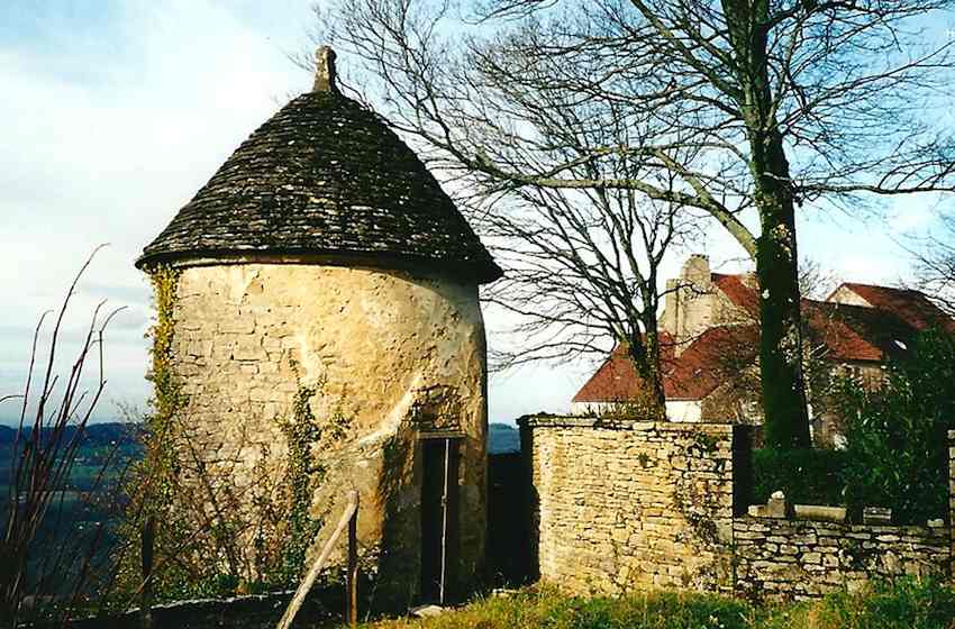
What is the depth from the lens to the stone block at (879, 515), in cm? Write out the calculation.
Edge pixels: (862, 515), (892, 515)
Real size parallel to the image plane ~ 33.8 cm
Size in the image = 892 - 862 = 30 px
Focal length ~ 880 px
Distance = focal length * real size / size in the image = 880 * 33.8 / 30 = 991.5 cm
